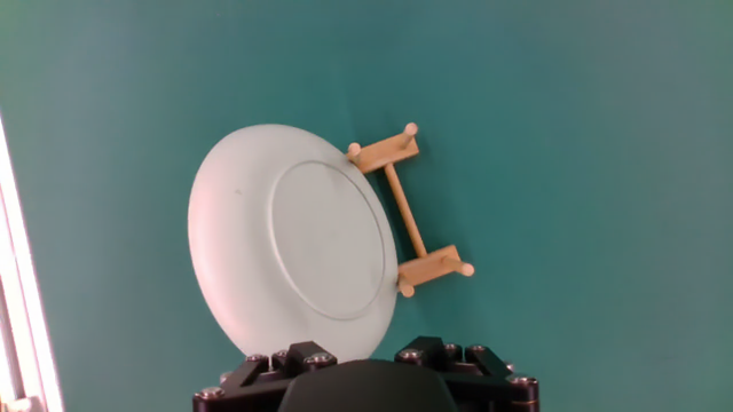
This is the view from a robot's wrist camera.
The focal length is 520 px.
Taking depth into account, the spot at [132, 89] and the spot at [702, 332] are 581 millimeters apart.
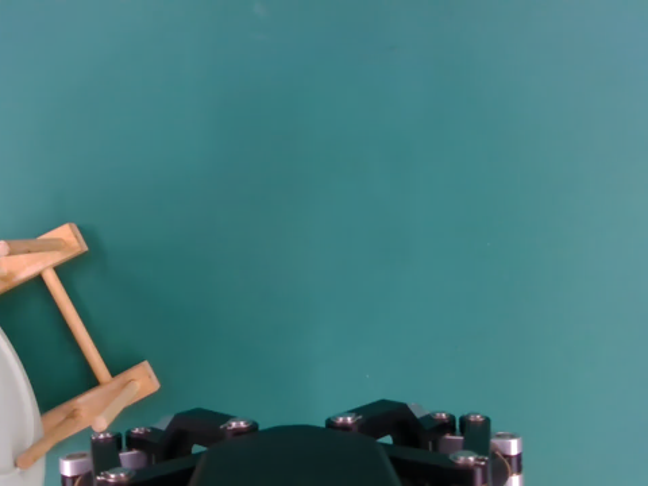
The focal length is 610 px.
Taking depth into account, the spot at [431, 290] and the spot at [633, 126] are 195 millimeters apart.
